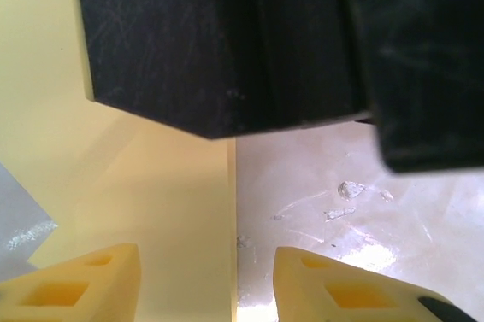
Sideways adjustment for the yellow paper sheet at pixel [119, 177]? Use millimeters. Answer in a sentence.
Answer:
With respect to the gripper tips, the lateral displacement of the yellow paper sheet at pixel [119, 177] is 35 mm to the left.
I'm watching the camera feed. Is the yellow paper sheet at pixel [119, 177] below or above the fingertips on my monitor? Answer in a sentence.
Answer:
The yellow paper sheet at pixel [119, 177] appears above the fingertips in the picture.
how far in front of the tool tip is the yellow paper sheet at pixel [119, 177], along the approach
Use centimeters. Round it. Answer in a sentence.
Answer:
Ignoring sideways offset, the yellow paper sheet at pixel [119, 177] is ahead of the fingertips along the tool axis by 4 cm.
